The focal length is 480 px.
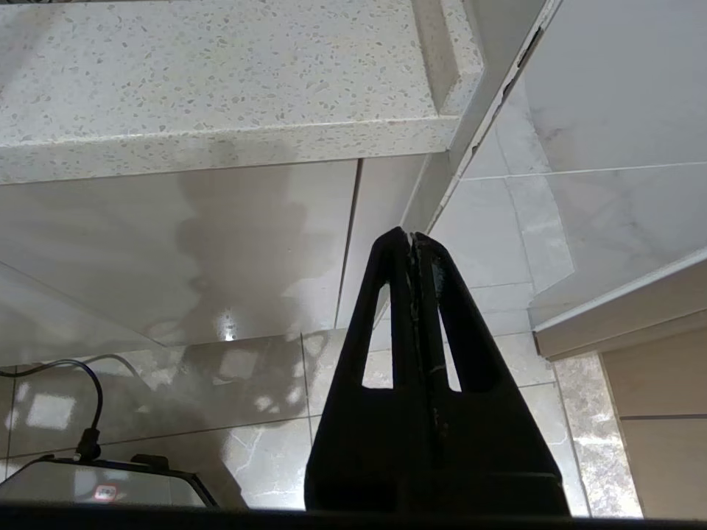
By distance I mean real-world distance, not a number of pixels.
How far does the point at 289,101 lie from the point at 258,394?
2.679 feet

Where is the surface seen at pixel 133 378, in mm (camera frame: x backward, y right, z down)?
(-989, -454, 235)

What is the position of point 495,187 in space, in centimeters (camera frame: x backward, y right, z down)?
(-34.1, 10.3, -5.6)

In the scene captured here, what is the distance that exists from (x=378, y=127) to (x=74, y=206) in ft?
0.800

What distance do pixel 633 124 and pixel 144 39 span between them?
0.296 m

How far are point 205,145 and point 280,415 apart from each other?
0.805 meters

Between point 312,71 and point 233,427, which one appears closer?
point 312,71

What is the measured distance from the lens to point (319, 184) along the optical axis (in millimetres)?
369

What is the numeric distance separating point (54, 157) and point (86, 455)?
74.0cm

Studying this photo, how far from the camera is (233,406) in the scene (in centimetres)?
98.3

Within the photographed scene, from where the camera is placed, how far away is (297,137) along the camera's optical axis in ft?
0.906

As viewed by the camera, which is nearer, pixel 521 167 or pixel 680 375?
pixel 521 167

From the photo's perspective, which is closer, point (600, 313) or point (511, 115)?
point (511, 115)

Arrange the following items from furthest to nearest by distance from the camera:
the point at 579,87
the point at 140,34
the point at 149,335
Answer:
1. the point at 149,335
2. the point at 140,34
3. the point at 579,87

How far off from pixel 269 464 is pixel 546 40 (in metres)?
0.950

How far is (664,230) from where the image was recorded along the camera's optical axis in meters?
0.500

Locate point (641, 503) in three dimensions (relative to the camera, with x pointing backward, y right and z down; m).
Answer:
(-0.953, 0.596, 0.492)

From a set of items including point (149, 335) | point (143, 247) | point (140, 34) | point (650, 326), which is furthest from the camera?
point (149, 335)

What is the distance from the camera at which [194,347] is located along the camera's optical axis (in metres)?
1.001

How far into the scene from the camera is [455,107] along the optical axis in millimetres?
266

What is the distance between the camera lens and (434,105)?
0.276 metres

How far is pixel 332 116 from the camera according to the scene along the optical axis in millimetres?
270

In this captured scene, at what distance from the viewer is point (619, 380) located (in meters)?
0.940
